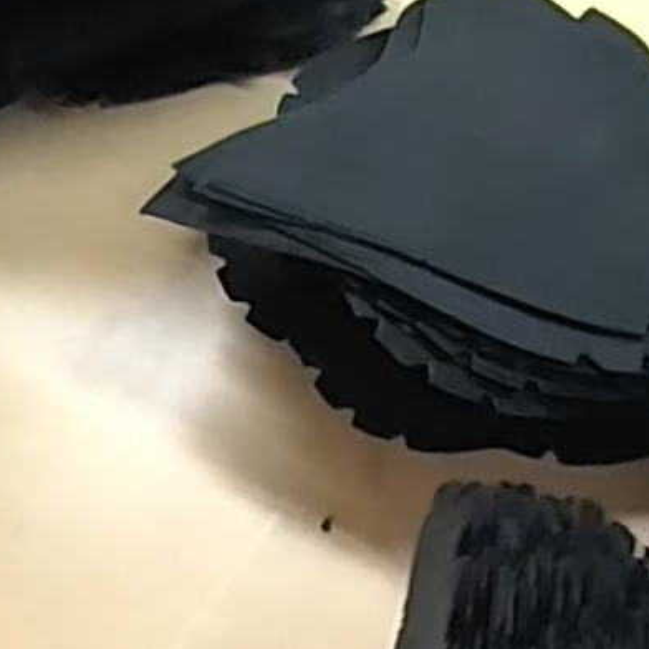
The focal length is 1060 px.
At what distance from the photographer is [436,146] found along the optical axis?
0.50 m

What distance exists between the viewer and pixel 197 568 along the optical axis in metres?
0.51

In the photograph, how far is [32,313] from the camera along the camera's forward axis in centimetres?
60.6

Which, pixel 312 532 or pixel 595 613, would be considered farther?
pixel 312 532

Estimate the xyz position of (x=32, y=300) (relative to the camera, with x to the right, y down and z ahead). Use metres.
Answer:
(-0.173, -0.014, 0.612)

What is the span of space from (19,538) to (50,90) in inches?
11.61

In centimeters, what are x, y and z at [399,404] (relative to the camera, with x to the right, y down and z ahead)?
(3.7, 4.0, 53.3)

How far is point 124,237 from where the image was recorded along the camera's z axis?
0.65 metres

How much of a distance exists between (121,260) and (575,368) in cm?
30.2

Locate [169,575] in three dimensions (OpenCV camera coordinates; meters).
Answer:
(-0.076, 0.122, 0.511)

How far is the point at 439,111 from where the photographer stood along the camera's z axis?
514mm

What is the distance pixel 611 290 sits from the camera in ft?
1.55

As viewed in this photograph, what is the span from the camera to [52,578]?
509 millimetres

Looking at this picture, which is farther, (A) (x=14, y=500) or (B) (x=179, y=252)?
(B) (x=179, y=252)

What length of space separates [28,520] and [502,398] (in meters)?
0.25

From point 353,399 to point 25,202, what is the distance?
262 millimetres

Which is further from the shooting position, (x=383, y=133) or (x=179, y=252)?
(x=179, y=252)

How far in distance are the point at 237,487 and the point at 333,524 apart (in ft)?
0.17

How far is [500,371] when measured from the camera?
45.3 centimetres

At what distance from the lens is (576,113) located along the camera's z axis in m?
0.54

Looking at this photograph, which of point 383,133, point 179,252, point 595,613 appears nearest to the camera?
point 595,613

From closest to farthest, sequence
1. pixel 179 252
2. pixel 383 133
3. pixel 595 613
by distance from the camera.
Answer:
pixel 595 613 → pixel 383 133 → pixel 179 252

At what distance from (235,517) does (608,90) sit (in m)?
0.29
